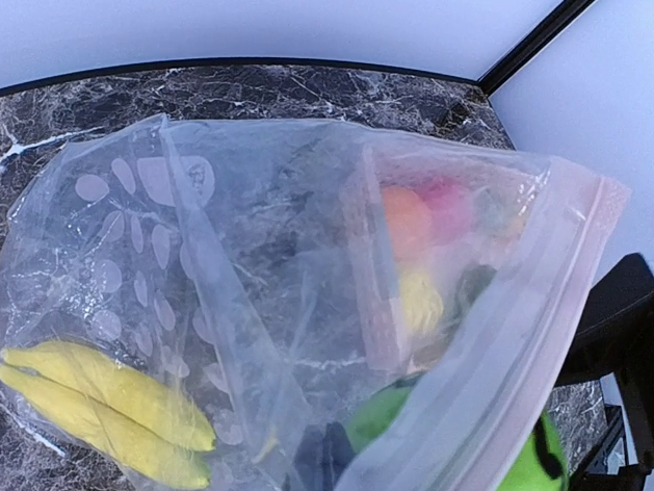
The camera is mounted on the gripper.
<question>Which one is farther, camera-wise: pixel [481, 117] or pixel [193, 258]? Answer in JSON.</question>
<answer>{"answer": "pixel [481, 117]"}</answer>
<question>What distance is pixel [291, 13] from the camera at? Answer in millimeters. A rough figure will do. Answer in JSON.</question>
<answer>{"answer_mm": 386}</answer>
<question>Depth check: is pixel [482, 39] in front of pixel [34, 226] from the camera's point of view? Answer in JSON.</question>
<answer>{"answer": false}</answer>
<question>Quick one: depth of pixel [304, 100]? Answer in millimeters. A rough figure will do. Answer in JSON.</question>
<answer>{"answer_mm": 419}</answer>
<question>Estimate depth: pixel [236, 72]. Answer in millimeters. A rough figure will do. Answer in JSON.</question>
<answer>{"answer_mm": 395}</answer>
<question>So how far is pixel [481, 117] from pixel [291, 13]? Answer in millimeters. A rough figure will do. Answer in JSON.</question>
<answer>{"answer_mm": 381}</answer>
